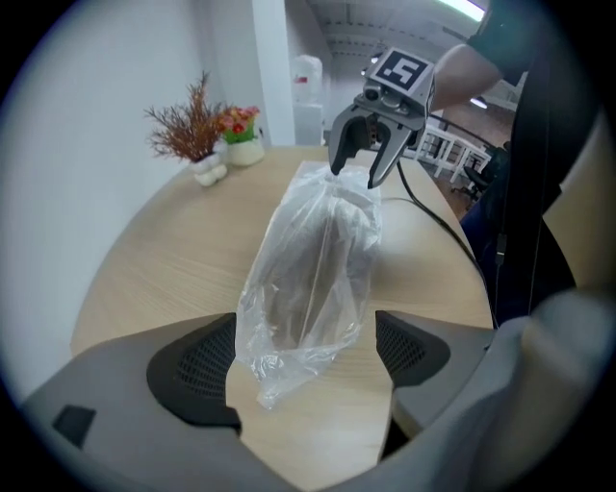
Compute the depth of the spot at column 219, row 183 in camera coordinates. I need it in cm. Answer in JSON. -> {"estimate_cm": 39}
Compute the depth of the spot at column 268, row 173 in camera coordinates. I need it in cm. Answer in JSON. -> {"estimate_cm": 39}
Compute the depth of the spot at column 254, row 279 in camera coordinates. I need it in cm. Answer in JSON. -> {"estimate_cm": 21}
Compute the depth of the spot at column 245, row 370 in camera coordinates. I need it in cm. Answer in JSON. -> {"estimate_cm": 13}
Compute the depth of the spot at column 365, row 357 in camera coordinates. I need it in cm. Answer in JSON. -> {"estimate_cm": 14}
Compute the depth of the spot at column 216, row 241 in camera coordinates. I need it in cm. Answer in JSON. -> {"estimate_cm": 25}
